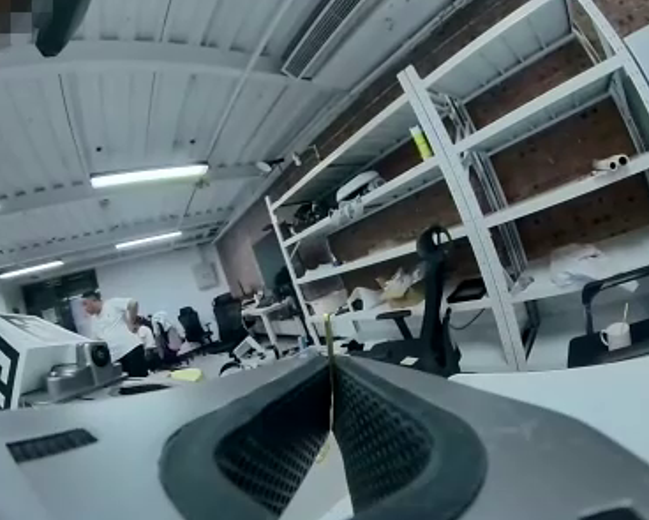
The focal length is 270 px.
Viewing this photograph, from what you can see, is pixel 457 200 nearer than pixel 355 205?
Yes

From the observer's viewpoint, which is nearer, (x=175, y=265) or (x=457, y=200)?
(x=457, y=200)

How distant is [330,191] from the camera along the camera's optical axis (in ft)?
9.485

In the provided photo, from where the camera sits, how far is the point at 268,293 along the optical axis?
13.888ft

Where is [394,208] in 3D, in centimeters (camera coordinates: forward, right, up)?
(242.1, 65.8, 47.6)

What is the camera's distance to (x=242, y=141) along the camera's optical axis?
10.407 ft

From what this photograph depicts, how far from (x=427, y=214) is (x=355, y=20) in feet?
5.437

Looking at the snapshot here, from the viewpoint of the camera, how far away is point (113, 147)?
2.228m

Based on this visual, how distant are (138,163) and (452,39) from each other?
3496 millimetres

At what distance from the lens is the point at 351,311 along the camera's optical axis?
7.761 ft

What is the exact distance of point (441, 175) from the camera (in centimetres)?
189.7

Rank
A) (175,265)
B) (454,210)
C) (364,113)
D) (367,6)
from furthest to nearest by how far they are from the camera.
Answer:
(175,265) → (364,113) → (454,210) → (367,6)

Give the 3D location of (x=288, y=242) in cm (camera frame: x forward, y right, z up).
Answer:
(277.7, -38.1, 18.2)

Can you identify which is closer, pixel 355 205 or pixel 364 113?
pixel 355 205

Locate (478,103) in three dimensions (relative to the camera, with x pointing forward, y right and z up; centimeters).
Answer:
(155.7, 112.9, 111.8)

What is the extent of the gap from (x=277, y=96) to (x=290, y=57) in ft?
2.598

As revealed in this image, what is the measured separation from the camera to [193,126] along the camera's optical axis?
8.085ft

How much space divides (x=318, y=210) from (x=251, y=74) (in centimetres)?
129.7

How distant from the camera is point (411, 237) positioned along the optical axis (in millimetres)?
2366

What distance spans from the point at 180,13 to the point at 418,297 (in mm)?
2522

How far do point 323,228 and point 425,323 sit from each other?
1322 mm

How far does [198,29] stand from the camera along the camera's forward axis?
1.369 metres

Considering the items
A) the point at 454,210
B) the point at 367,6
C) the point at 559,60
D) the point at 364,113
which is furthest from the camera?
the point at 364,113
